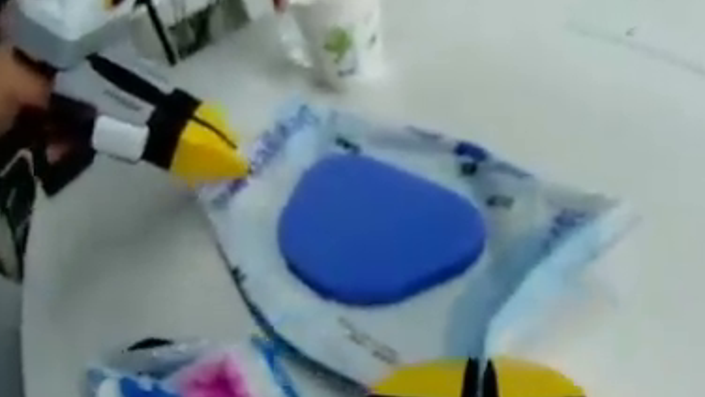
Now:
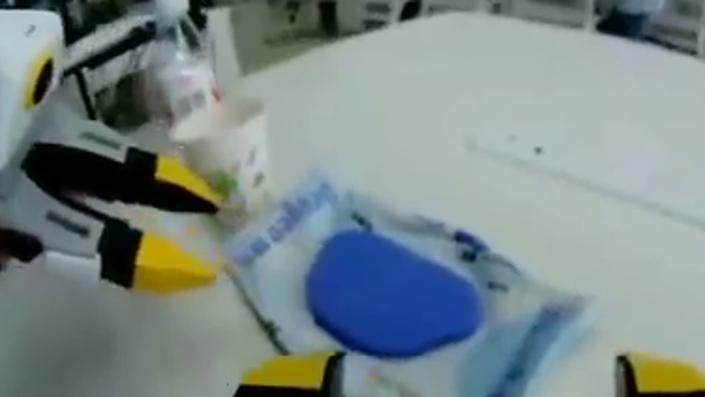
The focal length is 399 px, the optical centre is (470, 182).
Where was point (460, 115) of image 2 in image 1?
[554, 4]
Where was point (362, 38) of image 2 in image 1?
out of view
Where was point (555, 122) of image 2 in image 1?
[644, 14]
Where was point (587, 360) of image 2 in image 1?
[686, 190]
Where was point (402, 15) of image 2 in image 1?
out of view
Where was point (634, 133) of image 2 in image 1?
out of view
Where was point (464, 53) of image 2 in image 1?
out of view
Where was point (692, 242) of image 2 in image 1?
out of view
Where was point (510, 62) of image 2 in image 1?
out of view
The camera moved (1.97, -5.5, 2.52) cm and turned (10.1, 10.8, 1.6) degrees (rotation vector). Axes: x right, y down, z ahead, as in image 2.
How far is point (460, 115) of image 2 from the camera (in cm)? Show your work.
Match in image 1: (554, 4)
Lens distortion: too large to triangulate
Depth by eye ≈ 43.0 cm
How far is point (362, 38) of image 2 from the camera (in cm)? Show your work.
Match in image 1: out of view, so can't triangulate
Depth by eye ≈ 74.1 cm
